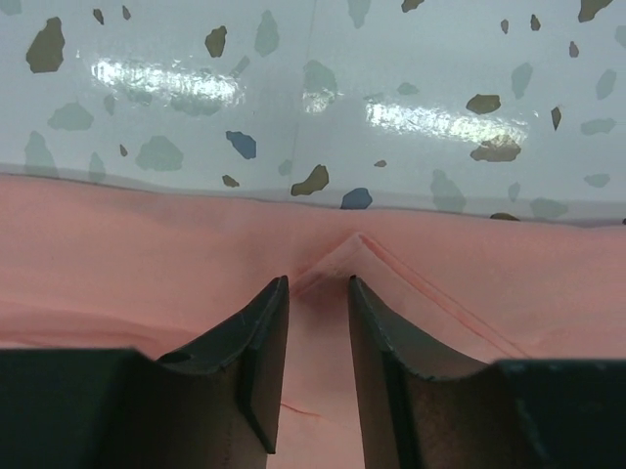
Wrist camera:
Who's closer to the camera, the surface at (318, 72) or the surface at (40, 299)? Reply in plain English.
That's the surface at (318, 72).
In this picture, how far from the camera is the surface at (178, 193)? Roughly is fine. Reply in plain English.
Estimated at 178 mm.
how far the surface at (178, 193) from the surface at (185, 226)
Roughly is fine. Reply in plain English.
About 22 mm, straight-line.
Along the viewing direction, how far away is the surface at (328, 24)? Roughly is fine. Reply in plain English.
Somewhere near 156 mm.
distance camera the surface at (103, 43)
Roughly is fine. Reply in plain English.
Roughly 161 mm from the viewpoint.
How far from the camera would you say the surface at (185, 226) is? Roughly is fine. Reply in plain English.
That's 165 mm.
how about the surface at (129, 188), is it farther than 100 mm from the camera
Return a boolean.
true
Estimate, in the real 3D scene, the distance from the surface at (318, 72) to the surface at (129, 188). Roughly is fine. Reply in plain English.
Approximately 101 mm.
